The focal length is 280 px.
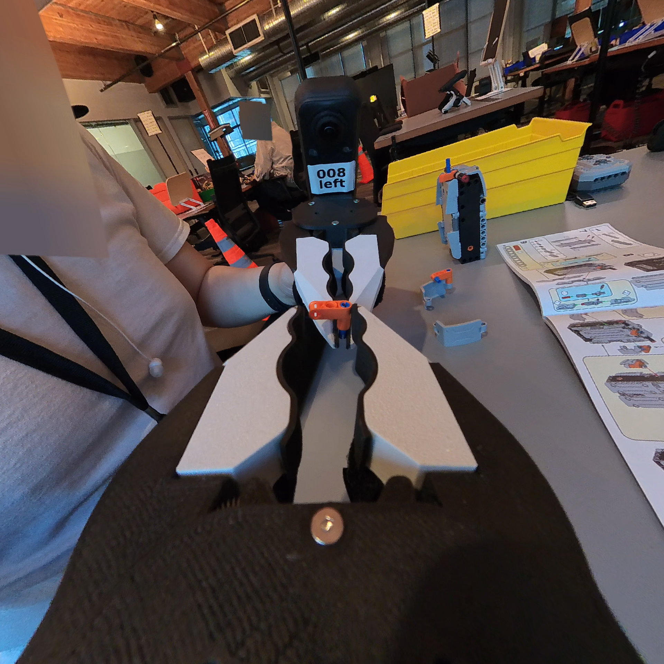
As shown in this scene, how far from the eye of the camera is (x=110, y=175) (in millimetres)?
310

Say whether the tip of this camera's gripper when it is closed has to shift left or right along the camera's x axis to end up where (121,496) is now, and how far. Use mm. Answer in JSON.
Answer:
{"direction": "left", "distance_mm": 43}

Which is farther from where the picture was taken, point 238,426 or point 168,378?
point 168,378

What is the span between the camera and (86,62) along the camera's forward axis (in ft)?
15.563

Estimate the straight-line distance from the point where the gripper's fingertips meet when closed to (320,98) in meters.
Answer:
0.141

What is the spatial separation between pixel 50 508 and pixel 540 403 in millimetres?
370

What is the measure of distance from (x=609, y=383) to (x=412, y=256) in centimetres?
31.4

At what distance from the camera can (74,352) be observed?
22.9cm

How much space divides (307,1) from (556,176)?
22.591 feet

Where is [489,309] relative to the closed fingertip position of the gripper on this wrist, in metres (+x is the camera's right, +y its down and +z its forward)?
(0.169, -0.011, 0.143)

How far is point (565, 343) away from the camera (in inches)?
8.80

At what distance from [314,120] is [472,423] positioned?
0.214 meters

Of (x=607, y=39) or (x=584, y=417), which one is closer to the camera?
(x=584, y=417)

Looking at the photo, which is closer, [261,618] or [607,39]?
[261,618]

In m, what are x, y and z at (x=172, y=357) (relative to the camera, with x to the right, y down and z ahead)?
(-0.178, 0.028, 0.310)

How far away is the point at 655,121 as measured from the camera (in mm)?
2532

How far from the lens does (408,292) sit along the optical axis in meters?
0.371

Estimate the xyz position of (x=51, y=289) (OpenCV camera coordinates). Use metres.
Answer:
(-0.219, -0.033, 0.218)

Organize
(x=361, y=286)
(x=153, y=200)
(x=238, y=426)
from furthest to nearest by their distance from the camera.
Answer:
1. (x=153, y=200)
2. (x=361, y=286)
3. (x=238, y=426)

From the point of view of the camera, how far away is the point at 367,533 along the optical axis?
0.161 ft

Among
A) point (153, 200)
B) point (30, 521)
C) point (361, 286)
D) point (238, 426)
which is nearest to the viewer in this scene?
point (238, 426)

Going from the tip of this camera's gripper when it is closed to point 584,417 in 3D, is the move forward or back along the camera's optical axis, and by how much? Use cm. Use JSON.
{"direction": "forward", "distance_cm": 3.2}

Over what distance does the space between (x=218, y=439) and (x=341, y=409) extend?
18.8 centimetres

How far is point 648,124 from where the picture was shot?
8.324 feet

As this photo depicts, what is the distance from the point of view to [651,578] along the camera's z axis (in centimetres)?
12.4

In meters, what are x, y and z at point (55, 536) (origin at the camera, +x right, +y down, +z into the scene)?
(-0.219, 0.162, 0.221)

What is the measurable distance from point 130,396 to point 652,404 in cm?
38.6
